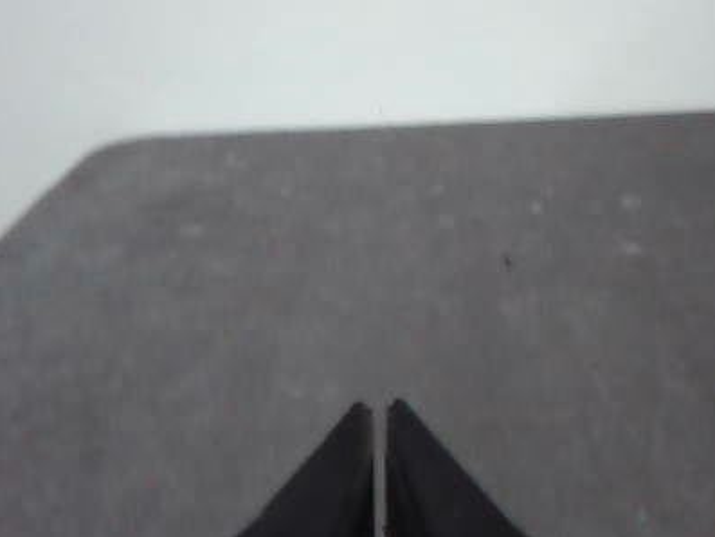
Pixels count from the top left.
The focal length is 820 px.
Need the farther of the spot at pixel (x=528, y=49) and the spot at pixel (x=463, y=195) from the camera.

the spot at pixel (x=528, y=49)

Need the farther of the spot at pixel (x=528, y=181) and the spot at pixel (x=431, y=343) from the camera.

the spot at pixel (x=528, y=181)

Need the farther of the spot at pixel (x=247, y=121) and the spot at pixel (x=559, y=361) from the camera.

the spot at pixel (x=247, y=121)

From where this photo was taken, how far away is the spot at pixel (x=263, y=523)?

8.9 centimetres

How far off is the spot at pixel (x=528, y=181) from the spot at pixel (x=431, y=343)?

22.7 centimetres

